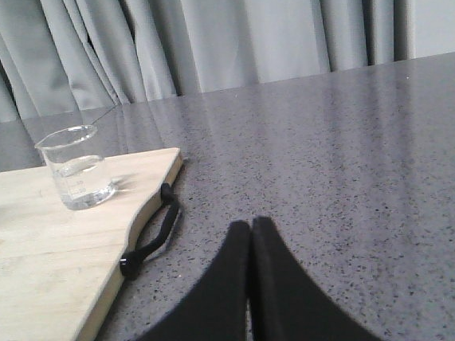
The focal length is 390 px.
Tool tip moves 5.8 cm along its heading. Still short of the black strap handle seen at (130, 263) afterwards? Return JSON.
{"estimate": true}
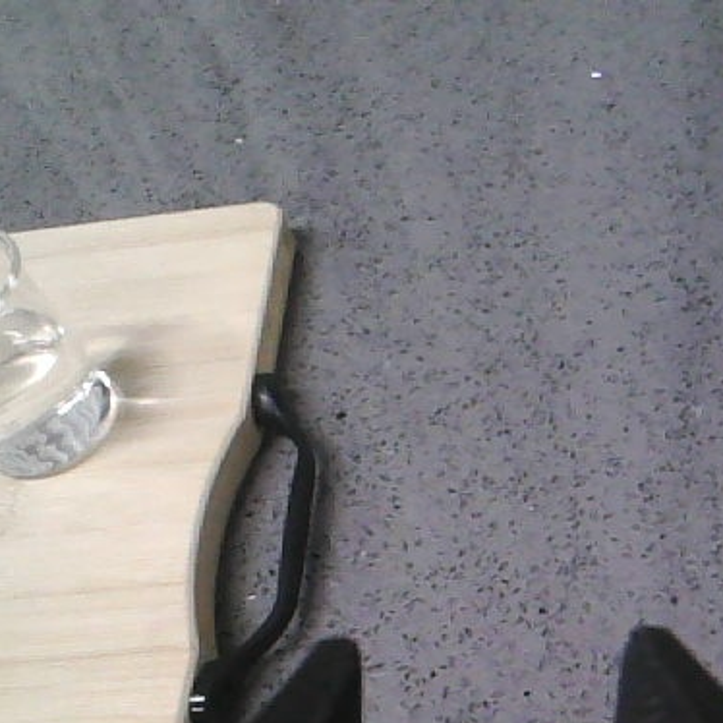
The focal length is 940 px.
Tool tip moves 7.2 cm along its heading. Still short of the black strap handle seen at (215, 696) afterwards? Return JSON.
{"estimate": true}
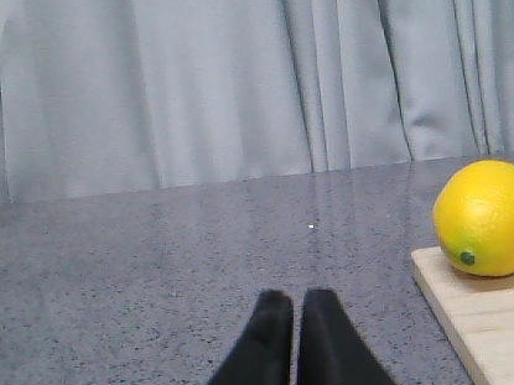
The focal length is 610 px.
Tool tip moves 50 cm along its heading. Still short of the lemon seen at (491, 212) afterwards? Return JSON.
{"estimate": false}
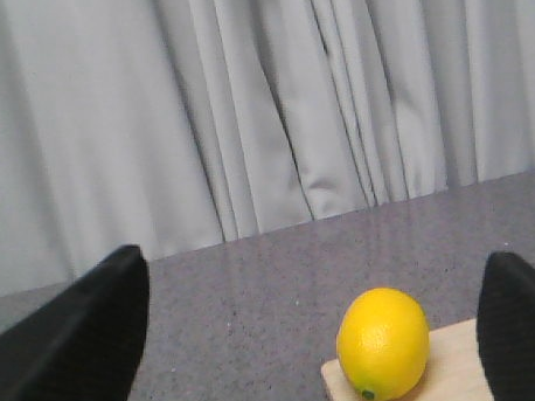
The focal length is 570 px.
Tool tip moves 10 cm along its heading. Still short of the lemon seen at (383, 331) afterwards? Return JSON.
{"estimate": true}
